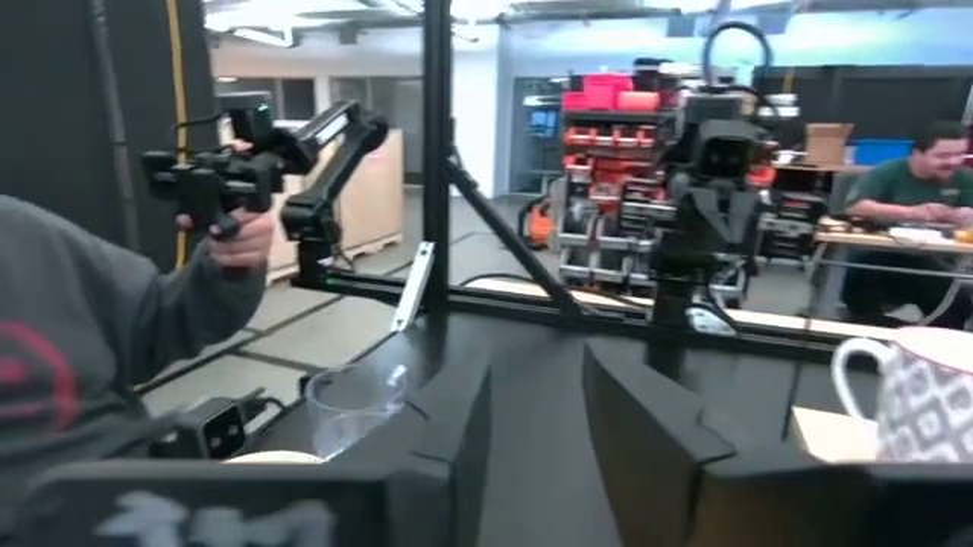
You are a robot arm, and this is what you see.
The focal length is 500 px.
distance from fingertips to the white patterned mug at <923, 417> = 315mm.
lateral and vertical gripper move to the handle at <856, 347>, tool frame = 238mm to the right, 106mm down.
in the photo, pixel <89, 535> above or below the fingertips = Below.
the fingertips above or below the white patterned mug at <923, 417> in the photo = Above.
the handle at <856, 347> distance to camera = 332mm.
